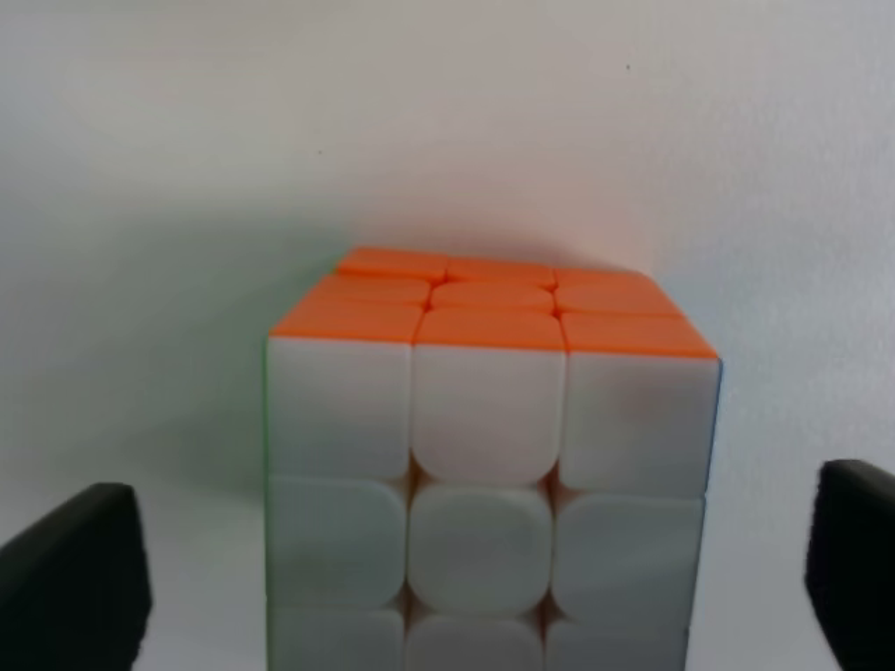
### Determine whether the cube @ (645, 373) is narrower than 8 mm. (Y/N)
N

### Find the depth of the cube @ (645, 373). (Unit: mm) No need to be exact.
104 mm.

